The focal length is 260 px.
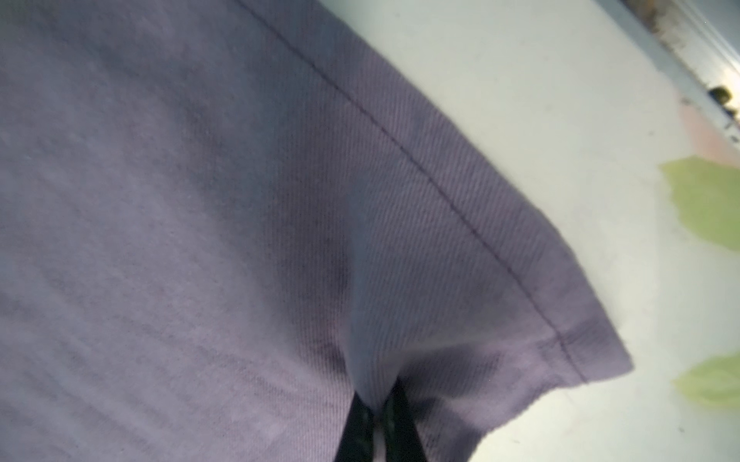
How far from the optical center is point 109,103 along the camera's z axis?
90mm

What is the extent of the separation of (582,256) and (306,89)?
101 mm

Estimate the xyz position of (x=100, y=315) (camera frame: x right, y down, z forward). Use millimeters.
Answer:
(-116, 31, 110)

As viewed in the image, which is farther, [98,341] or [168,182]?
[98,341]

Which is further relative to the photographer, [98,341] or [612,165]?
[98,341]

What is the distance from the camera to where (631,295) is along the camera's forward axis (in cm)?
8.3

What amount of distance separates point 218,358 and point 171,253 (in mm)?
44

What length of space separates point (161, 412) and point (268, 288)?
0.082 meters

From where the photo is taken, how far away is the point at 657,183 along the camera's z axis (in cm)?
7.5

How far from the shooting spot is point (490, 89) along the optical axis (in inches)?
3.01

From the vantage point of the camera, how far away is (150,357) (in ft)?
0.363

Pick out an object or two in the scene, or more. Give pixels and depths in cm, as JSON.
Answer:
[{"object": "trousers", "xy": [200, 200], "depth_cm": 9.3}]

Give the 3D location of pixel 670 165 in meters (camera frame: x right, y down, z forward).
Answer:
(0.084, -0.019, 0.073)

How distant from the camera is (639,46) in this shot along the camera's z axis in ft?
0.226

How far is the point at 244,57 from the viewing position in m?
0.082

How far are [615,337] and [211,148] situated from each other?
0.486 feet

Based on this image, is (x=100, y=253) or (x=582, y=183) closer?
(x=582, y=183)

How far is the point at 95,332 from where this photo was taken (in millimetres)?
113
